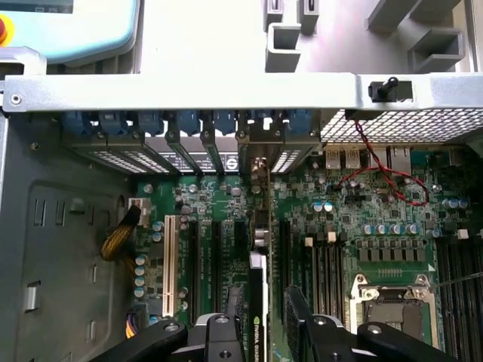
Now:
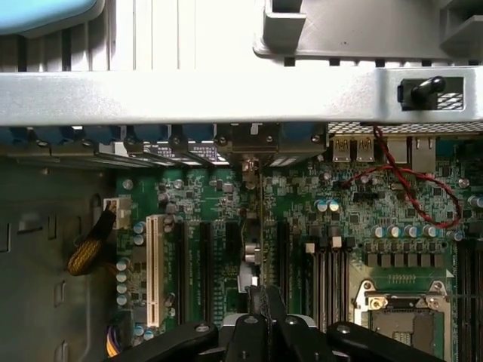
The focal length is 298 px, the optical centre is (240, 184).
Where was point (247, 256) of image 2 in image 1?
[256, 242]
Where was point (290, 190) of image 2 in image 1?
[289, 194]
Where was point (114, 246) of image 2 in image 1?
[133, 244]
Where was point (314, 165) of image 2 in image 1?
[310, 172]
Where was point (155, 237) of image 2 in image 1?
[172, 233]
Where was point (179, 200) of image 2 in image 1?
[193, 202]
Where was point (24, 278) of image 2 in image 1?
[70, 252]
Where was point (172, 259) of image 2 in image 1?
[185, 255]
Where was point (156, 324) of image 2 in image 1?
[170, 314]
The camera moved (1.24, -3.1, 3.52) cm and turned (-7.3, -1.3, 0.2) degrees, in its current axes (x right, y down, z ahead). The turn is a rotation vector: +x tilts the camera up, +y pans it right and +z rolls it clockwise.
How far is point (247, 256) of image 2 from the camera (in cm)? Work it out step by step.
Match in image 1: (256, 242)
Lens distortion: small
Corrected for the turn = (256, 242) rotated by (7.3, 1.3, -0.2) degrees = (263, 203)
Disparity in y = 203 − 256 = -53 px
Pixels from centre = 203 − 184 = 19 px
Depth = (focal length × move down − pixels from centre × move ahead) ÷ disparity = (298 × (-3.1) − 19 × 3.52) ÷ (-53) = (-923.8 − 66.88) ÷ (-53) = -990.68 ÷ (-53) = 18.7 cm
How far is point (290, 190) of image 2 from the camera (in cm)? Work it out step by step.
Match in image 1: (289, 194)
Lens distortion: small
Corrected for the turn = (289, 194) rotated by (7.3, 1.3, -0.2) degrees = (296, 156)
Disparity in y = 156 − 190 = -34 px
Pixels from centre = 156 − 184 = -28 px
Depth = (focal length × move down − pixels from centre × move ahead) ÷ disparity = (298 × (-3.1) − (-28) × 3.52) ÷ (-34) = (-923.8 − (-98.56)) ÷ (-34) = -825.24 ÷ (-34) = 24.3 cm
